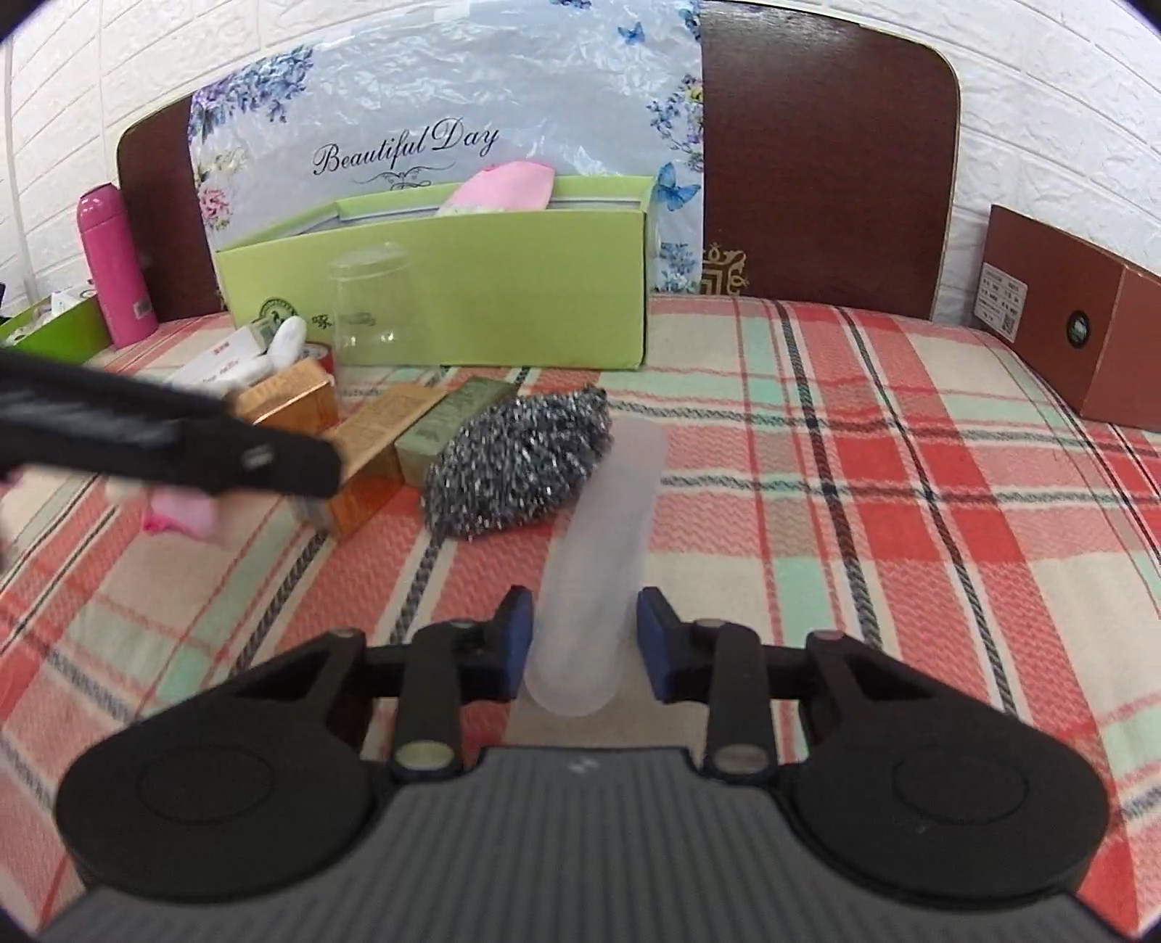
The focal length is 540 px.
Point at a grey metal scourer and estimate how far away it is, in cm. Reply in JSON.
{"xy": [517, 460], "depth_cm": 19.0}
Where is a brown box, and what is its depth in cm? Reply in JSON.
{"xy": [364, 440], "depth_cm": 20.8}
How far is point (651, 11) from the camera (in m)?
0.283
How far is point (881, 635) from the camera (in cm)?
15.4
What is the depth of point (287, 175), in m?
0.384
